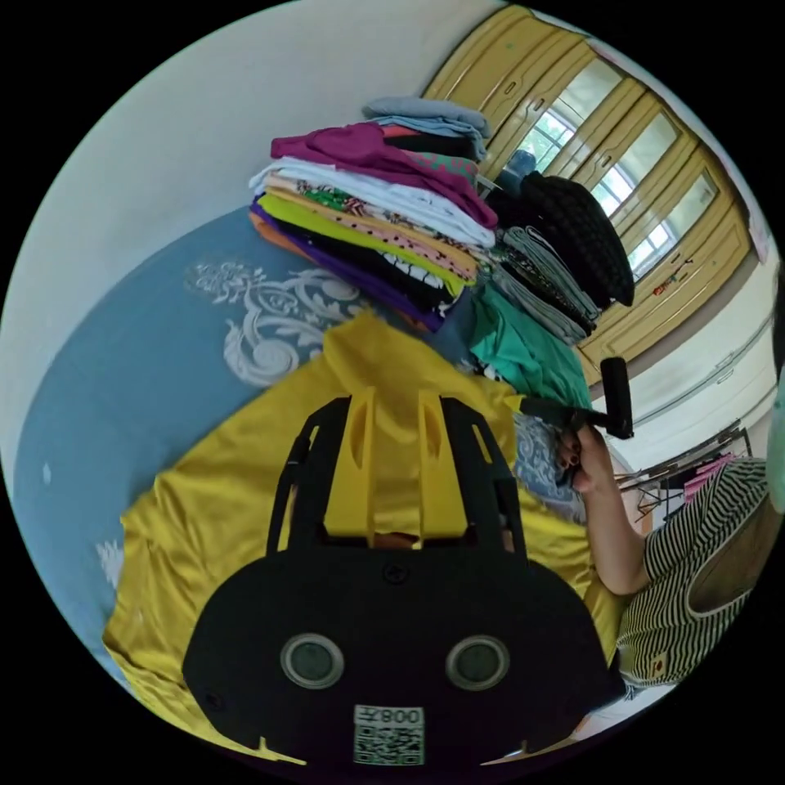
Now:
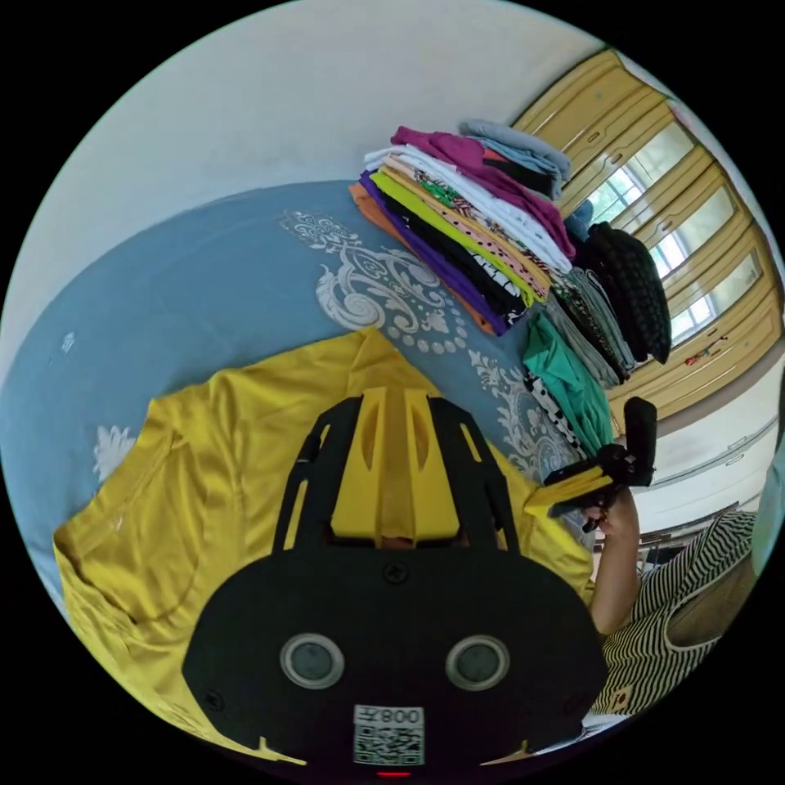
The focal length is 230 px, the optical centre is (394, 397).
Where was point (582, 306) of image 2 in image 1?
[529, 265]
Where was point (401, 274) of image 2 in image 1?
[314, 297]
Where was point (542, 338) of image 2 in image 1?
[489, 316]
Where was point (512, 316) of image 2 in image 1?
[443, 308]
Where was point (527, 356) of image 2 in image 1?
[474, 343]
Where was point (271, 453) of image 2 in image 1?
[222, 537]
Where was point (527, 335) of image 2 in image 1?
[472, 315]
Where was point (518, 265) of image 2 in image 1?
[432, 252]
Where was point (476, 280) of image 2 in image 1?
[393, 280]
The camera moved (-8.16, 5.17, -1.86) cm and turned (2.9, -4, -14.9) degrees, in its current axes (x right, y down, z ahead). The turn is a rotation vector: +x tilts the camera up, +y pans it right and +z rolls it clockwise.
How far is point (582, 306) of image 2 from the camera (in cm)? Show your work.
Match in image 1: (529, 265)
Lens distortion: too large to triangulate
Depth ≈ 58.3 cm
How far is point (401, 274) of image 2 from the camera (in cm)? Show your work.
Match in image 1: (314, 297)
Lens distortion: too large to triangulate
Depth ≈ 39.5 cm
